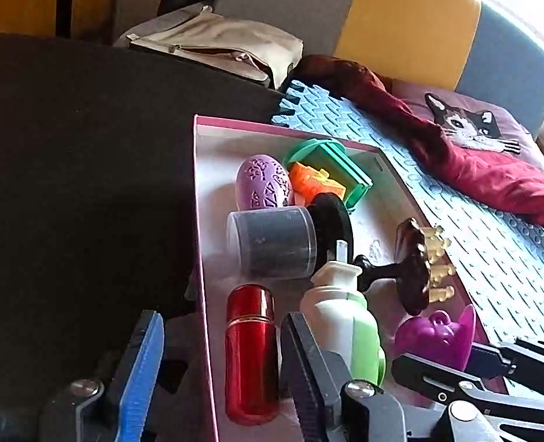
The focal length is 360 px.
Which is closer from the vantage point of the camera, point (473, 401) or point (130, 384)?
point (130, 384)

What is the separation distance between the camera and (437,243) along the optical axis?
21.2 centimetres

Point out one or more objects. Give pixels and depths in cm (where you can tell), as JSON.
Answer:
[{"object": "red cylinder", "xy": [250, 354], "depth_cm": 15.1}, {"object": "pink-rimmed white box", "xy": [211, 343]}]

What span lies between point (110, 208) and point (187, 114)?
16.7 centimetres

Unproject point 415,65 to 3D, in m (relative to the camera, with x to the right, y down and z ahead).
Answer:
(0.428, -0.442, 0.899)

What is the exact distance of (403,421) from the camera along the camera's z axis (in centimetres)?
6.7

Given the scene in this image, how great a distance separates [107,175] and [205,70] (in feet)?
0.923

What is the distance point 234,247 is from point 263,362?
7.2 cm

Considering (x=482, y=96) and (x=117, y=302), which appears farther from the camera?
(x=482, y=96)

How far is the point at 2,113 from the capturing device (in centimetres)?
28.7

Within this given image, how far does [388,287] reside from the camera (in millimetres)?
245

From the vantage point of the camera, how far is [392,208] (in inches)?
12.31

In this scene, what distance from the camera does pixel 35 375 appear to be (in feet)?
0.458

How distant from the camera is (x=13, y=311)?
0.519 ft

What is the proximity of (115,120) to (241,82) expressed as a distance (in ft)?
0.707

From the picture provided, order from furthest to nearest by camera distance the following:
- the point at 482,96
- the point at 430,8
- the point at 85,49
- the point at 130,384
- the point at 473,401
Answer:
the point at 482,96 → the point at 430,8 → the point at 85,49 → the point at 473,401 → the point at 130,384

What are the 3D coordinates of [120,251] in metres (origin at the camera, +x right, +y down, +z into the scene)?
(-0.097, 0.020, 0.215)

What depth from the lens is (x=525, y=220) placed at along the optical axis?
0.460m
